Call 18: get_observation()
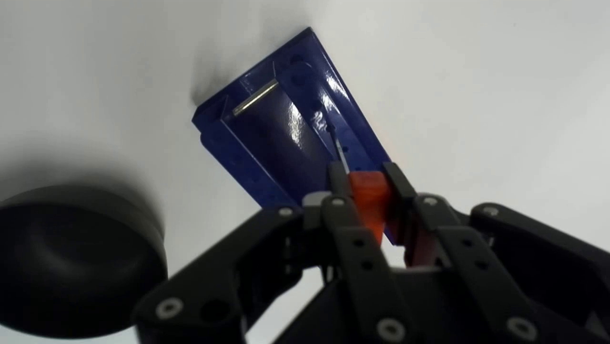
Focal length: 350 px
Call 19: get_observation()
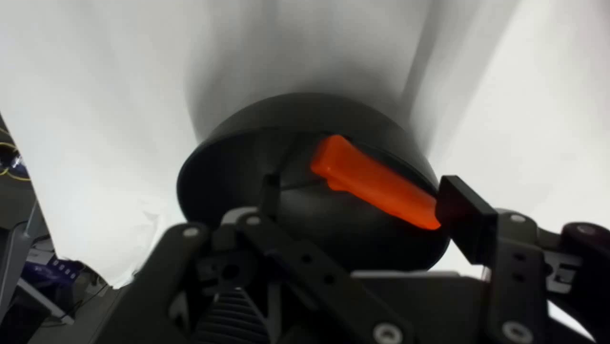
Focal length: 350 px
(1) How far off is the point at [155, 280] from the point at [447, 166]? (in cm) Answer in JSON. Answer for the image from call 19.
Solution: {"answer_cm": 22.2}
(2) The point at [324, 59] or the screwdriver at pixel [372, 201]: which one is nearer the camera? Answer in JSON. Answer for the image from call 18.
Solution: {"answer": "screwdriver at pixel [372, 201]"}
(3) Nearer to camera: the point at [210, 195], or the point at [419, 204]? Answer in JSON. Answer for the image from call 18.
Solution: {"answer": "point at [419, 204]"}
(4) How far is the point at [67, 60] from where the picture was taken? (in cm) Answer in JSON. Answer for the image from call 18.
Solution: {"answer_cm": 30.0}
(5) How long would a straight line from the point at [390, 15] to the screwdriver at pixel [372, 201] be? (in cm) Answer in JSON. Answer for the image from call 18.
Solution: {"answer_cm": 22.6}
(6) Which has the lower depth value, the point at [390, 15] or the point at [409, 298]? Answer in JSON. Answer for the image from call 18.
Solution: {"answer": "point at [409, 298]"}
